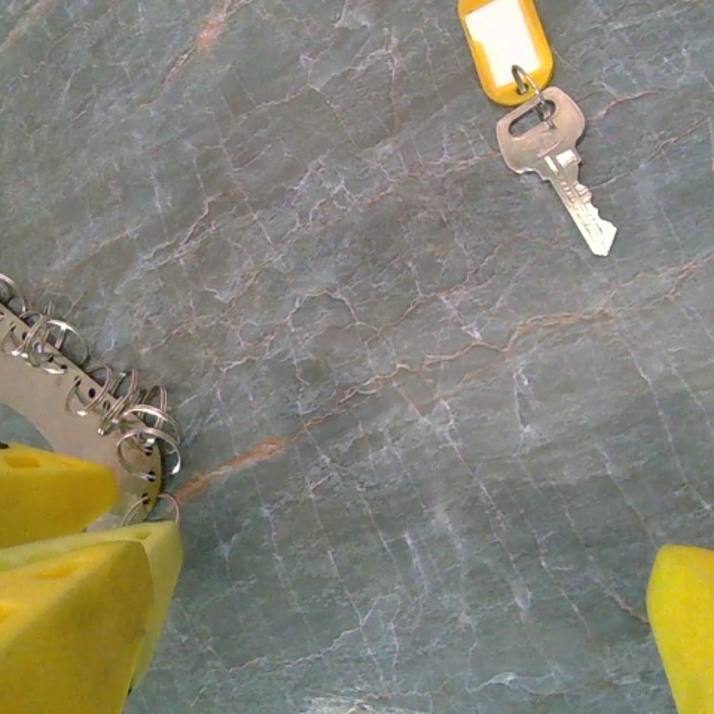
Q: Printing this photo line by line beginning at the top, would the yellow tag near (506,37) start printing earlier than the key near (543,149)?
A: yes
Q: Mirror this picture across its horizontal midline: is the key near (543,149) now left or right of centre?
A: right
